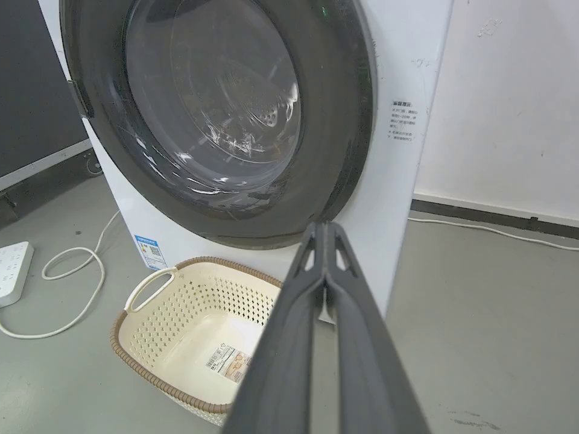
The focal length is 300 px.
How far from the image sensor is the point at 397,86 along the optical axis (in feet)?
1.065

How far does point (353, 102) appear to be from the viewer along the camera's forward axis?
1.035ft

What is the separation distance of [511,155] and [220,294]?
0.861 meters

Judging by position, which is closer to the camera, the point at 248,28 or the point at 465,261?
the point at 248,28

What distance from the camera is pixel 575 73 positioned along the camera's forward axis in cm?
61.7

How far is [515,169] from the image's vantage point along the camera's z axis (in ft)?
2.570

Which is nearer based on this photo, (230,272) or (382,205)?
(382,205)

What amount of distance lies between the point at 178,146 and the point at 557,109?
901mm

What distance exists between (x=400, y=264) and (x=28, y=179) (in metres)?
1.535

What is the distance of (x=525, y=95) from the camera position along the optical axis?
684 mm

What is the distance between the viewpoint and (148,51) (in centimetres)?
46.6

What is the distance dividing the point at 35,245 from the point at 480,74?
4.597 ft

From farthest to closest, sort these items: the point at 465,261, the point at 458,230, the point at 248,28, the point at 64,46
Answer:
the point at 458,230 > the point at 465,261 > the point at 64,46 > the point at 248,28

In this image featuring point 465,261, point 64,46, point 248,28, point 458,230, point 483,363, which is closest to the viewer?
point 248,28

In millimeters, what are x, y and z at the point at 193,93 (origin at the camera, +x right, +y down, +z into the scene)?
(-157, -203, 496)

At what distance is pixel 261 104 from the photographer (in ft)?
1.477

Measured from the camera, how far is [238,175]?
1.765 ft

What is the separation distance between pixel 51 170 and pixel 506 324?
1.808 meters

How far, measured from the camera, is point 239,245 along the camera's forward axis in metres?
0.529

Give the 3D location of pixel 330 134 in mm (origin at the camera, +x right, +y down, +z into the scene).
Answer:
(49, -101, 355)

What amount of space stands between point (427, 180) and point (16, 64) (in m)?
1.359

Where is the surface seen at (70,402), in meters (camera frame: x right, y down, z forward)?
(-0.411, 0.348, 0.570)

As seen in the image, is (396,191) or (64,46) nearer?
(396,191)
